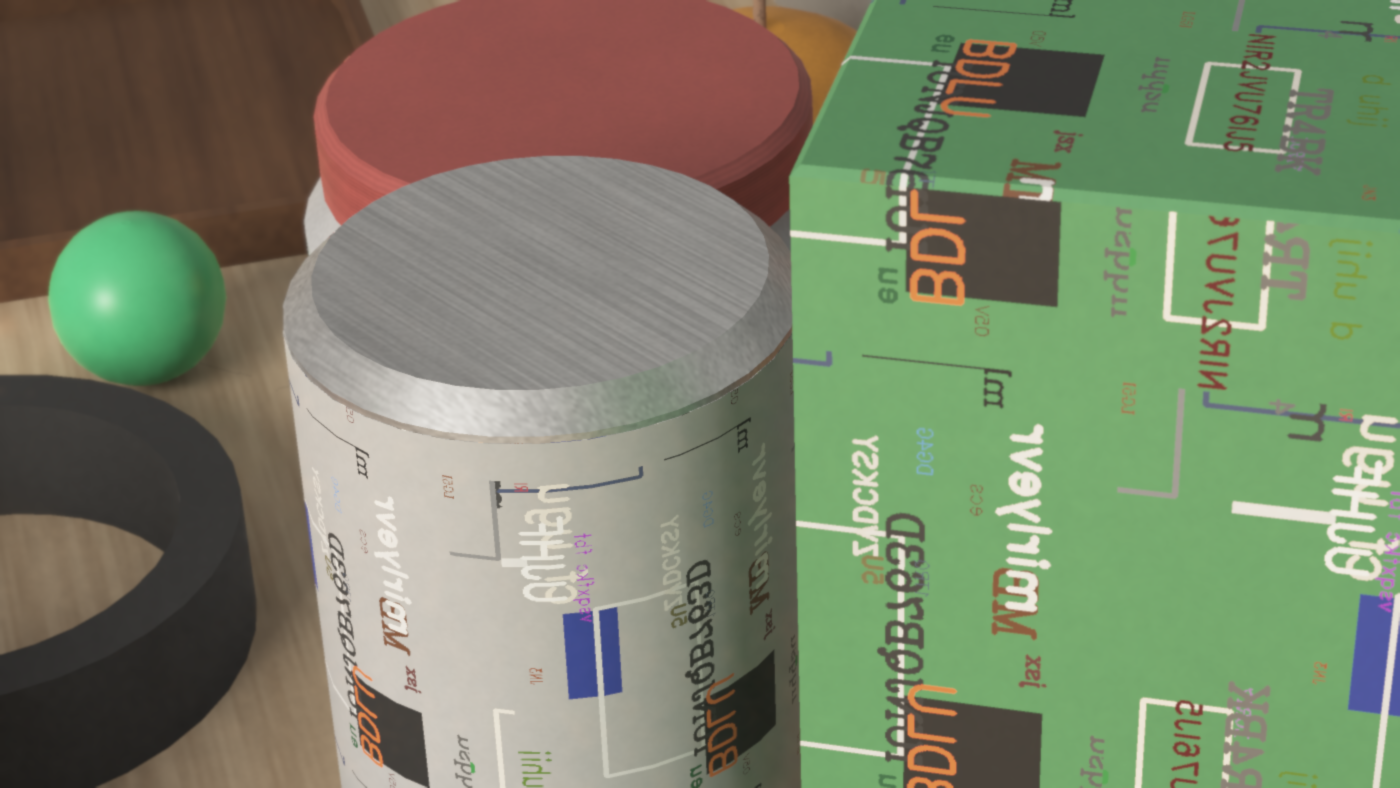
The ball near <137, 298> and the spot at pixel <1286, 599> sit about 0.34 meters from each other.
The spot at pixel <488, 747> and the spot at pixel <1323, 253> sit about 0.16 meters from each other.
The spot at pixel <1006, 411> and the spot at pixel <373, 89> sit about 0.21 meters from each other.
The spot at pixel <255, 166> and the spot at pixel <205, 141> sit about 0.02 meters from each other.
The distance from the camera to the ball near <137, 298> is 0.56 meters.
